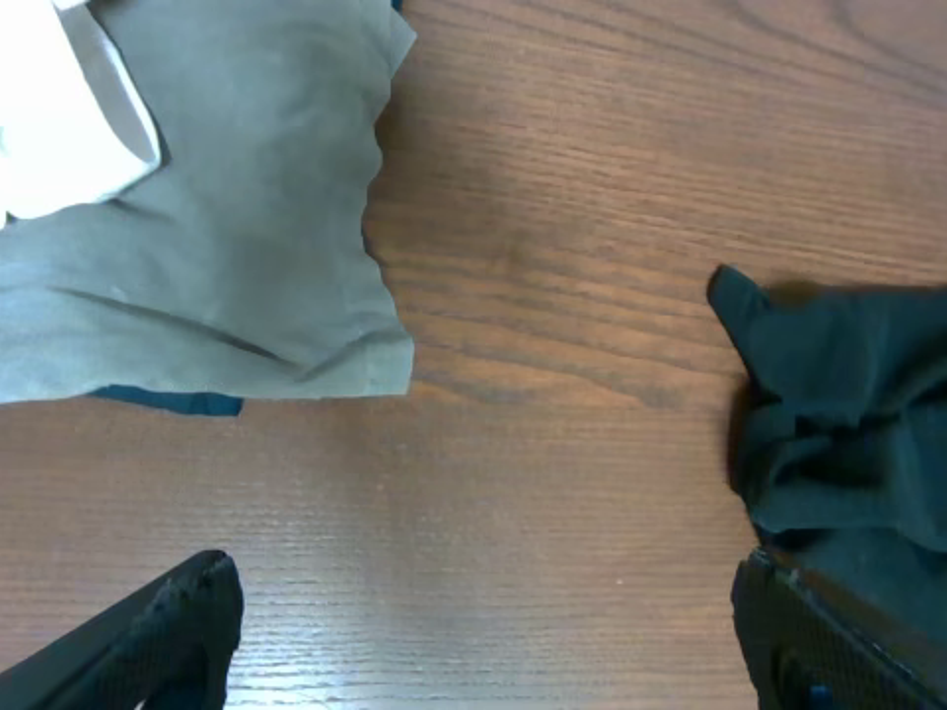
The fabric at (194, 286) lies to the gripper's left.
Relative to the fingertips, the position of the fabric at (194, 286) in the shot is higher.
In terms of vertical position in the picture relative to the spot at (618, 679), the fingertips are further up.
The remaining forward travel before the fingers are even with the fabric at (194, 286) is 12 cm.
